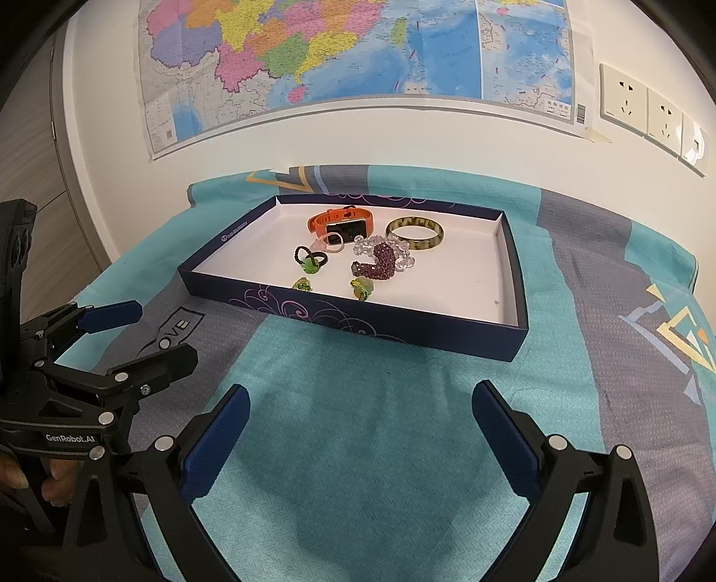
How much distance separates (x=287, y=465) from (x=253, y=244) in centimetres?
25.8

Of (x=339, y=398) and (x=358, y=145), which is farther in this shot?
(x=358, y=145)

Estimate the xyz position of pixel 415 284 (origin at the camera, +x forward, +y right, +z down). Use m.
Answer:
(0.224, 0.047, -0.021)

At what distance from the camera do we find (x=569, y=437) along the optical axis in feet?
0.369

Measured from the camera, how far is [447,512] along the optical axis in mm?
99

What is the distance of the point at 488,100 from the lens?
25.3 cm

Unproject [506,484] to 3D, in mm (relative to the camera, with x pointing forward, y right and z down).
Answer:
(104, 75, 88)

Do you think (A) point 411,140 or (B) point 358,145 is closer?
(A) point 411,140

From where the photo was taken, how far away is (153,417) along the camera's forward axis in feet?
0.469

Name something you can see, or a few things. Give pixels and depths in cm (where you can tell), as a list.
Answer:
- mottled bangle (415, 233)
- purple bead bracelet (381, 264)
- map (358, 58)
- shallow dark-blue box (358, 320): 17.9 cm
- orange watch (320, 222)

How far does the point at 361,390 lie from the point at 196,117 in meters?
0.618

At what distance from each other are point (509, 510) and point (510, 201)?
0.358m

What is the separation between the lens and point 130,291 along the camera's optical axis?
268 millimetres

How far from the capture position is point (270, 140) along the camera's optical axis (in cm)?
40.0

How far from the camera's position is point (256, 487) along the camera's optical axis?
115 mm

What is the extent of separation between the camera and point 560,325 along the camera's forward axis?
0.175m

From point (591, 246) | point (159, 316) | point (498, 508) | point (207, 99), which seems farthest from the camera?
point (207, 99)

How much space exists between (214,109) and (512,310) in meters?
0.595
